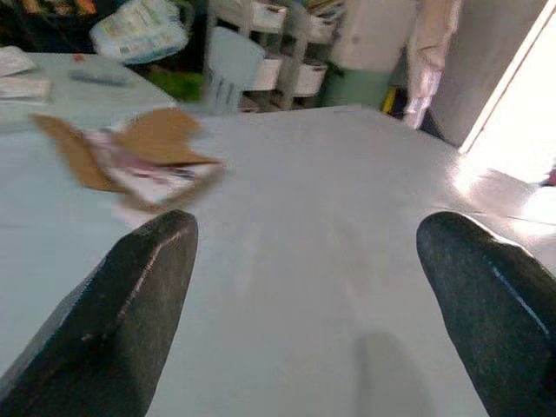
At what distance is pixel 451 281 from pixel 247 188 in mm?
215

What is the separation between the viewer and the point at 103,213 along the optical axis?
224 millimetres

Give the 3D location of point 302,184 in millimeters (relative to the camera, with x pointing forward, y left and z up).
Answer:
(319, -26, 16)

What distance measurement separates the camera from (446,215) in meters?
0.098

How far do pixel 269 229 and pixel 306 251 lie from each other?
30mm

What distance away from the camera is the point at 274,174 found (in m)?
0.321

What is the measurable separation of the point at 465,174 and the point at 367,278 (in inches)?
12.15

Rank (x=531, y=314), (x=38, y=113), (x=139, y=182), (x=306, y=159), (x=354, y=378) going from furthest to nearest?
(x=38, y=113)
(x=306, y=159)
(x=139, y=182)
(x=354, y=378)
(x=531, y=314)

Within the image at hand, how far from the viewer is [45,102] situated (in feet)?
2.986

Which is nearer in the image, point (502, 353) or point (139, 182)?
point (502, 353)

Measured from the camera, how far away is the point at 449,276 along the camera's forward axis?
0.085m

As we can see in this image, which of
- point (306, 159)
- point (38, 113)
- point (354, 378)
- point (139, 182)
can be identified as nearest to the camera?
point (354, 378)

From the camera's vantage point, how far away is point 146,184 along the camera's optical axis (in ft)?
0.838

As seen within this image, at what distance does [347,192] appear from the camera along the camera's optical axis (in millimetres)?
329

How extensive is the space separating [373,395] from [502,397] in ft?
0.352

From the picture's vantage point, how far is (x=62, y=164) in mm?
256

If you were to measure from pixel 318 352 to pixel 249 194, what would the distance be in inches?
5.47

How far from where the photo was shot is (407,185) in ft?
1.249

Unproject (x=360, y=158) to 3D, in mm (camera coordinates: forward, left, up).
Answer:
(413, -100, 51)

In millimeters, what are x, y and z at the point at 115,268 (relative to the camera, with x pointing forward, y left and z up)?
(67, 30, -13)

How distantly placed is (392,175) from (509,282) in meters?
0.343

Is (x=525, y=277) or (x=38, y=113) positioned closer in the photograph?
(x=525, y=277)

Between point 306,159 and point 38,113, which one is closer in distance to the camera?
point 306,159
